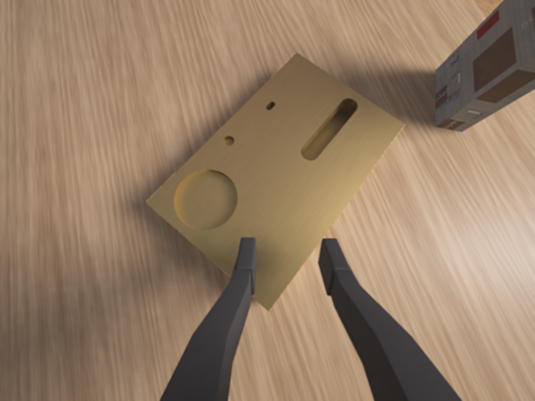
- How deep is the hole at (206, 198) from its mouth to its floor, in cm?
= 0.4
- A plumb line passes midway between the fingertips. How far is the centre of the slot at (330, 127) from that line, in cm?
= 9.0
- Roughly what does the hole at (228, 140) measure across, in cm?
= 0.7
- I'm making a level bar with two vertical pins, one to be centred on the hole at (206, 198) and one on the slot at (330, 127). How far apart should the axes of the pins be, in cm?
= 9.6
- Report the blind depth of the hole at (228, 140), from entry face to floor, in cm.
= 0.4
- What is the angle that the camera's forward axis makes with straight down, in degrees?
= 14
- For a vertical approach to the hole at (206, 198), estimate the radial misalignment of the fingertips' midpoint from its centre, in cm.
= 5.7
